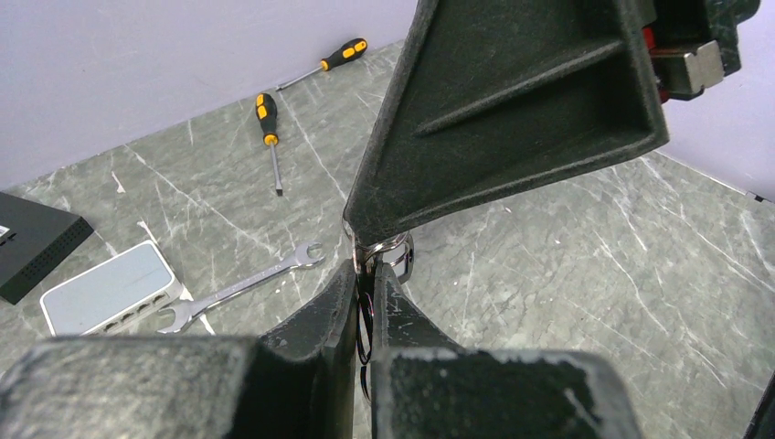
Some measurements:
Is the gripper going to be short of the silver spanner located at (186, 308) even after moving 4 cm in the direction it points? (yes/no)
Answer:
yes
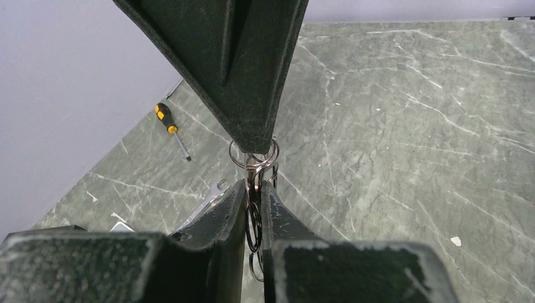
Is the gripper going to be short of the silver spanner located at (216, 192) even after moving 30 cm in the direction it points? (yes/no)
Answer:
no
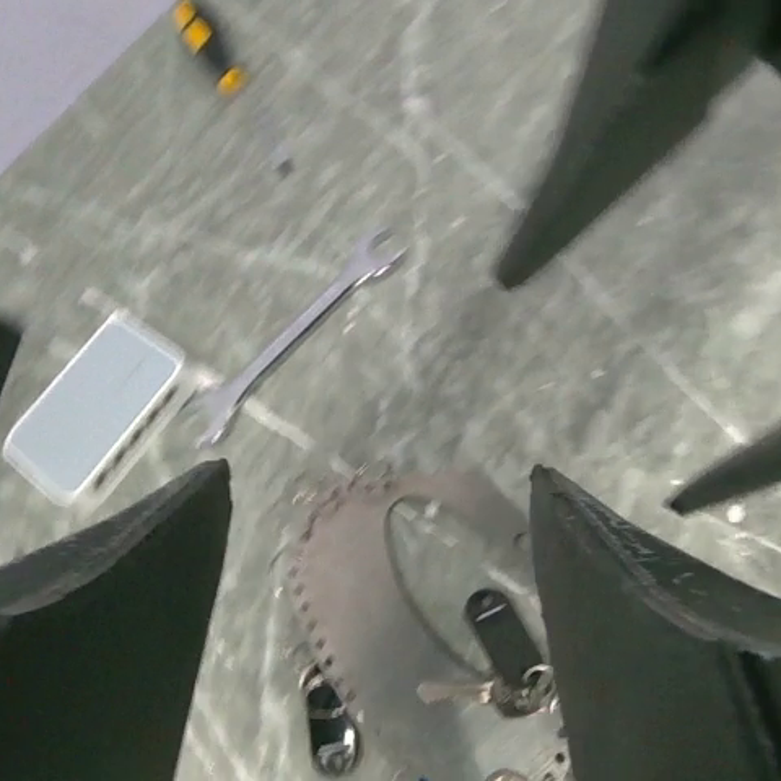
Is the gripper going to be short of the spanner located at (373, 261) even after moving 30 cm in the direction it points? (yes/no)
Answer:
no
